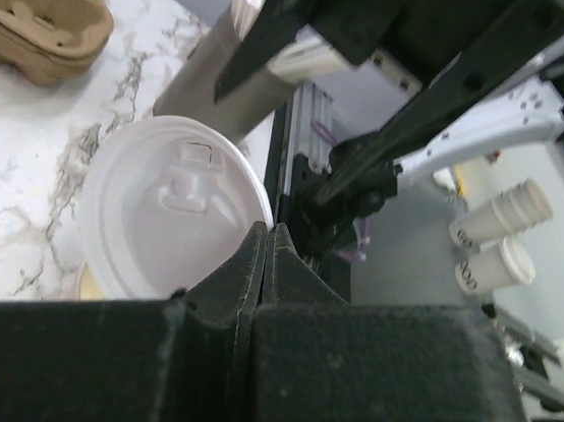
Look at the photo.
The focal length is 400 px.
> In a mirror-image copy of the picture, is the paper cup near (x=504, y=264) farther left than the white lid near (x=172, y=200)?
yes
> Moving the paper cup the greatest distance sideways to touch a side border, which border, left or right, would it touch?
left
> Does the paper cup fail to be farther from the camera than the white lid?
no
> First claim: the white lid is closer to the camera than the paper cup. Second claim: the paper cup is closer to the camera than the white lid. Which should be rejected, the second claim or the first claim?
the second claim
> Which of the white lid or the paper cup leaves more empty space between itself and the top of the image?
the paper cup
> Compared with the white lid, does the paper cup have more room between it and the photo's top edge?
yes
